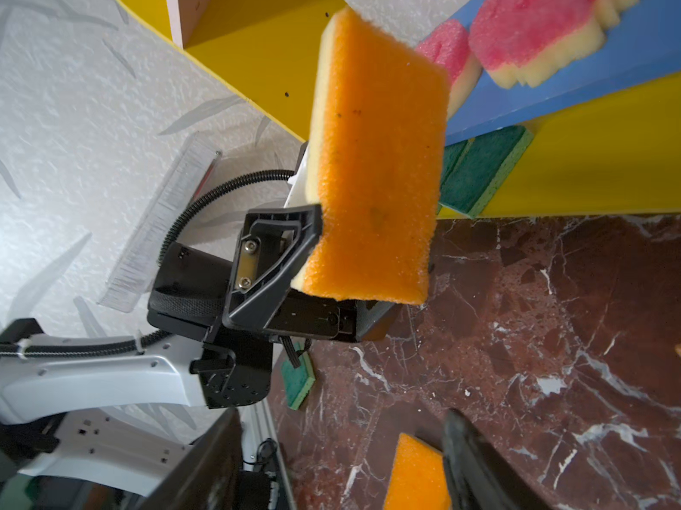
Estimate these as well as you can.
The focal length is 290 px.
Query: Range to the blue board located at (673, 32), in cm? Just the number.
Result: 14.3
Query: Compute the x-y correction (tool frame, no approach) needed to point the gripper at the orange sponge located at (381, 92). (in cm) Just the number. Count right and up as positive.
Result: (2.2, 9.0)
Query: Need the left-right offset of the blue board wrt the fingertips. (in cm) Just the number. Count right as positive.
Result: 16.8
Query: From the tips of the fingers, how far forward along the approach axis is the orange sponge located at (381, 92), in cm? Just the number.
Result: 8.6
